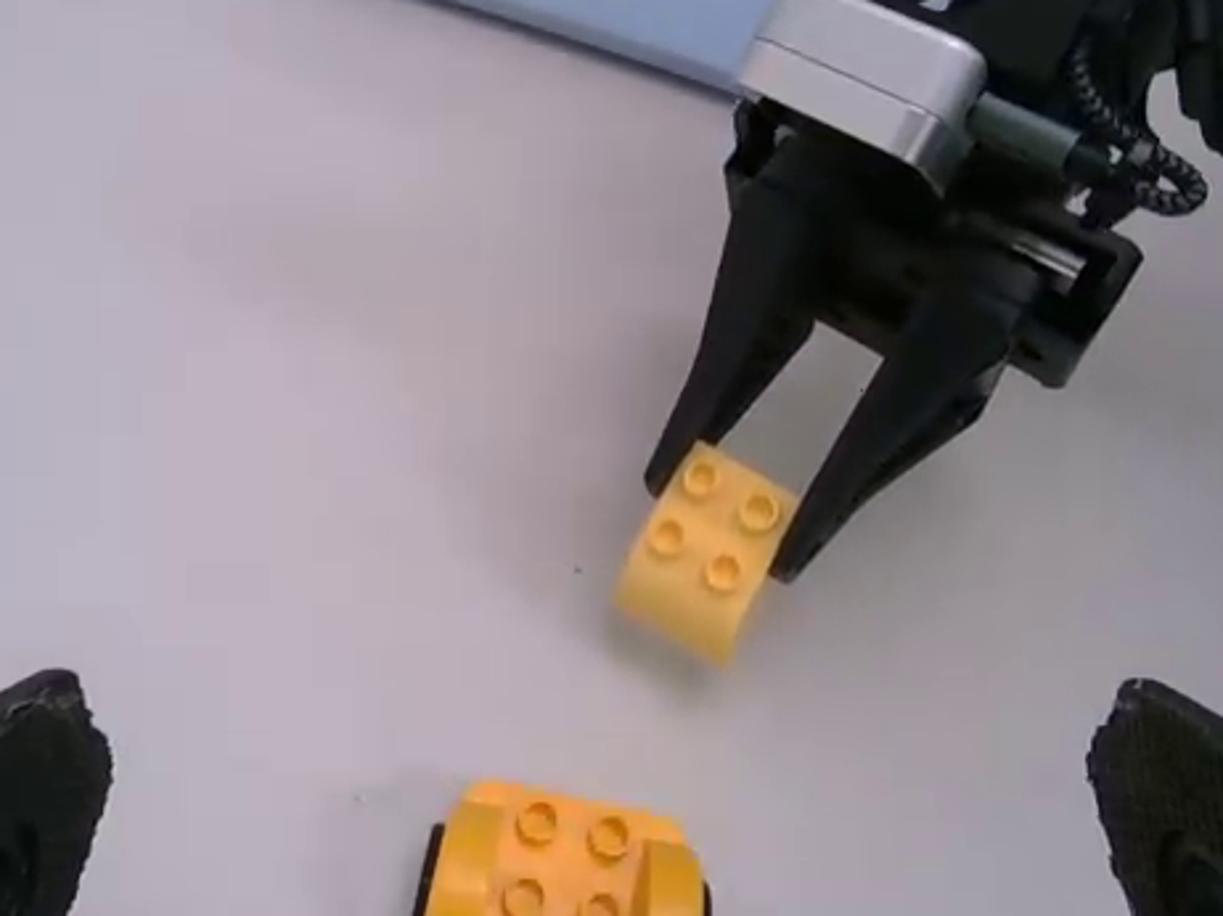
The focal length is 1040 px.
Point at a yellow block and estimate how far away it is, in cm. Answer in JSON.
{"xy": [700, 562], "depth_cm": 24.3}
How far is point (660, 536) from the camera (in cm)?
24.7
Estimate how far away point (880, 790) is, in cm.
26.2
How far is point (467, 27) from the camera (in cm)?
47.1
